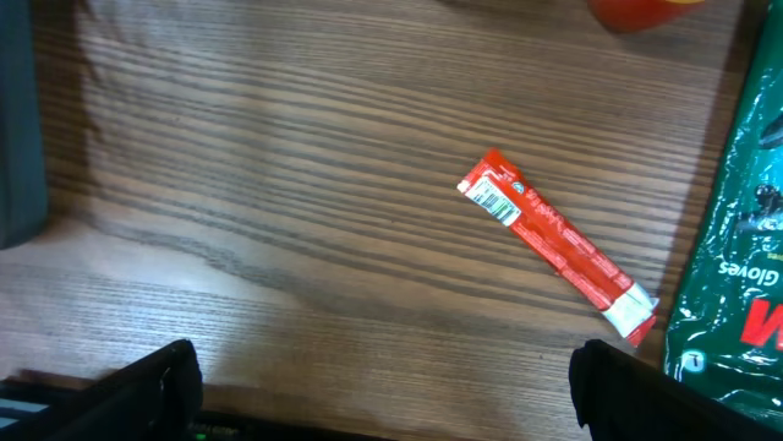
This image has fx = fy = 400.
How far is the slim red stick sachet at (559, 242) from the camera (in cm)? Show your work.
True size ≈ 14.9 cm
Edges: (475, 167), (652, 325)
Size in pixels = √((652 − 475)² + (325 − 167)²) = 237 px
Depth = focal length × true size / size in pixels = 400 × 14.9 / 237 = 25.1 cm
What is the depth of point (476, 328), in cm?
25.9
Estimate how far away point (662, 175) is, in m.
0.245
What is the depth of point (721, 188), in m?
0.238
